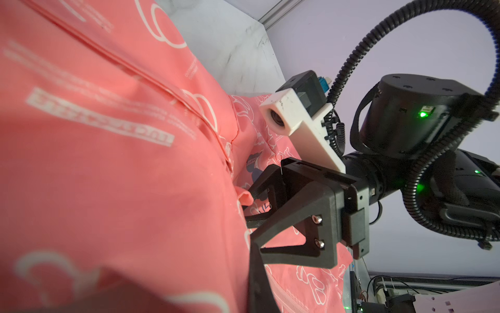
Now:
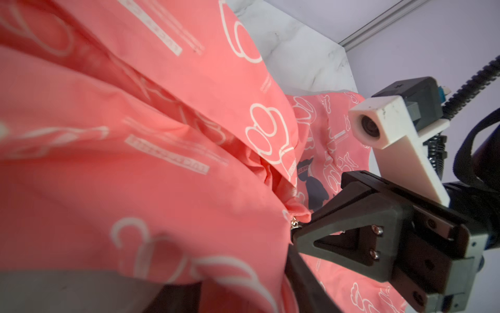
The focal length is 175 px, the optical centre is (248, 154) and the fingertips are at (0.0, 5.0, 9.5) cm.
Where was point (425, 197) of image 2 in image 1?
[331, 169]
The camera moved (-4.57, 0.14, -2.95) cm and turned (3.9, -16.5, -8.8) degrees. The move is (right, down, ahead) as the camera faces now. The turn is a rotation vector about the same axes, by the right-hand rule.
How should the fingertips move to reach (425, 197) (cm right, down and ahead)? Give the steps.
Match in image 1: (331, 169)
Lens distortion: small
With the camera's turn undone = (331, 169) rotated by (-3.9, 16.5, 8.8) degrees = (401, 205)
Shift in x = 401 - 425 = -24 px
Pixels from centre = 401 - 248 = 153 px
Depth = (focal length * move right - pixels from centre * move ahead) / shift = (175 * (-4.57) - 153 * (-2.95)) / (-24) = (-799.75 - (-451.35)) / (-24) = -348.4 / (-24) = 14.5 cm
Right of the camera ≈ 14.8 cm
Down from the camera ≈ 3.4 cm
Offset = (right, down, depth) - fingertips = (14.8, 3.4, 14.5) - (0.0, 5.0, 9.5) = (14.8, -1.6, 5.0) cm
Would the fingertips close on that exact spot? no
